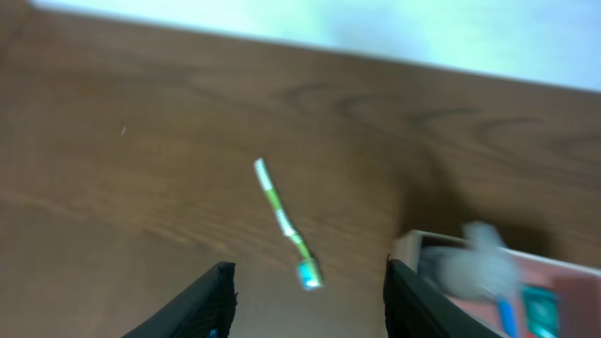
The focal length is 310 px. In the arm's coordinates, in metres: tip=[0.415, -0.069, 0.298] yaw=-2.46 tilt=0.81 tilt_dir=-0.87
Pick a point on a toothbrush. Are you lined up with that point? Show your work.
Toothbrush: at (307, 268)
Spot straight below the gripper: (306, 281)
Gap right in the picture ≈ 0.001 m
Gap up in the picture ≈ 0.016 m
Picture right, in the arm's axes = (cos(yaw), sin(yaw)) = (cos(-2.46), sin(-2.46)) = (-0.777, -0.630)
Picture up, in the arm's axes = (-sin(yaw), cos(yaw)) = (0.630, -0.777)
Move = gap right × picture right + gap up × picture up = 0.001 × (-0.777, -0.630) + 0.016 × (0.630, -0.777) = (0.009, -0.013) m
Goal = tip + move = (0.415, -0.069) + (0.009, -0.013) = (0.424, -0.082) m
Length of the move = √(0.009² + (-0.013)²) = 0.016 m
Lined up (within 0.02 m)? 0.016 < 0.02, so yes
